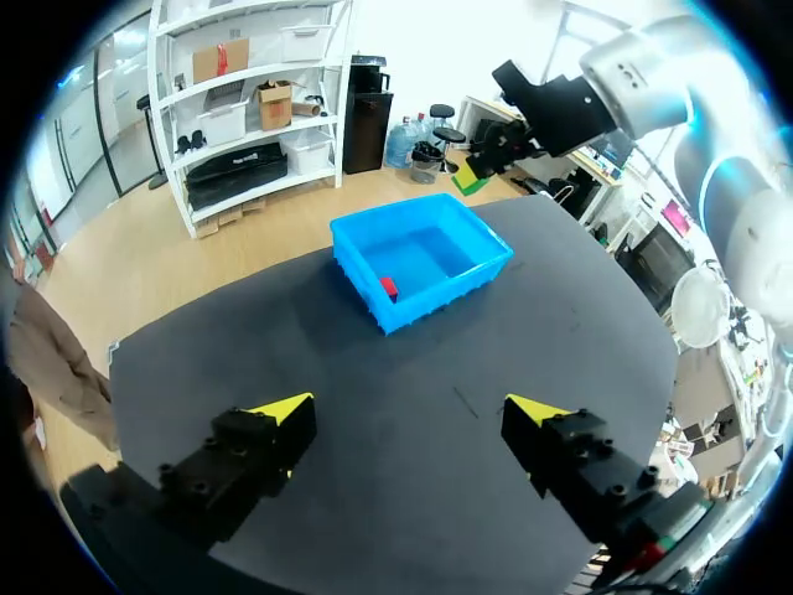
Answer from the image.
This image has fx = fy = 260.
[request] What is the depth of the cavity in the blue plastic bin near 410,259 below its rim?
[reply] 6.9 centimeters
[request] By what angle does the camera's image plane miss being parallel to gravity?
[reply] 53 degrees
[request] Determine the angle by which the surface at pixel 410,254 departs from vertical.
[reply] 87 degrees
